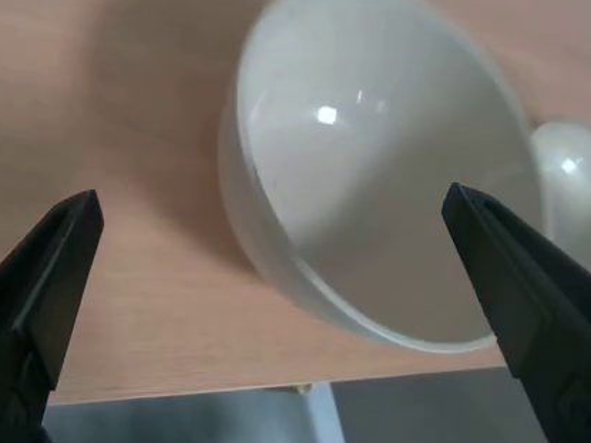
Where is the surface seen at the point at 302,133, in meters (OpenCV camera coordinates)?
(0.002, -0.042, 0.220)

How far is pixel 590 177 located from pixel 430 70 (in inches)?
7.52

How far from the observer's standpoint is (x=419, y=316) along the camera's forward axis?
7.28 inches

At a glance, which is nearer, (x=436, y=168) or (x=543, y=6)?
(x=436, y=168)

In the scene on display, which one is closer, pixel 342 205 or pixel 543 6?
pixel 342 205

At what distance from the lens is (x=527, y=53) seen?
1.286ft

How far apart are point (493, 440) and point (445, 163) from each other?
56.2 centimetres

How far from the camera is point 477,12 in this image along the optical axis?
0.37 m

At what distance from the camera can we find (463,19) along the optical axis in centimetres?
35.8

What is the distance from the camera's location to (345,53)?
0.676ft

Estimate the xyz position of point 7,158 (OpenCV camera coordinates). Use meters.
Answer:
(-0.107, -0.023, 0.159)

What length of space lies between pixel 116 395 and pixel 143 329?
0.080 ft

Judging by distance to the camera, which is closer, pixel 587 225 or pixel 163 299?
pixel 163 299

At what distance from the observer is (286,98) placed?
0.21m

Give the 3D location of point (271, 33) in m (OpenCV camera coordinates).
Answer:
(-0.010, -0.070, 0.173)

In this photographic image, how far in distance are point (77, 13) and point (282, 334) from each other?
166 millimetres

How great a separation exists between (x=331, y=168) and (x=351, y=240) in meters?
0.04

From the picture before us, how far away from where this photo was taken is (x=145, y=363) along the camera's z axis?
164 millimetres

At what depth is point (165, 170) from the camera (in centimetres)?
19.2

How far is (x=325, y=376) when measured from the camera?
7.97 inches
